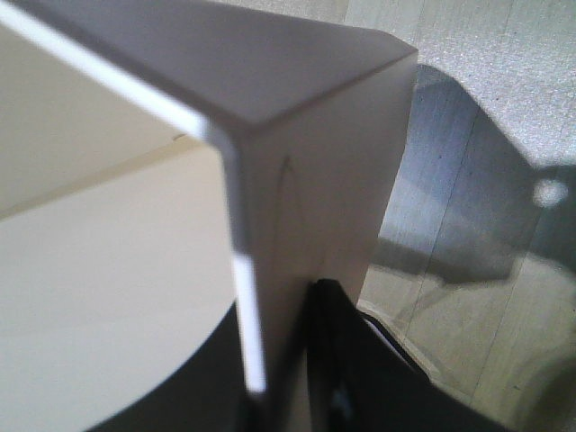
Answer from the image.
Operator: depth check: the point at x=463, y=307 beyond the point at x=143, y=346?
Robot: yes
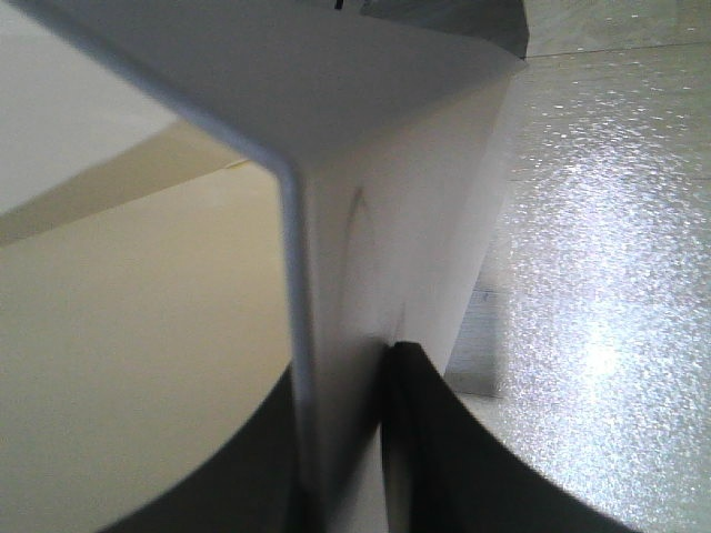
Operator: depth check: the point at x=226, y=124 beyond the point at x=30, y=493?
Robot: no
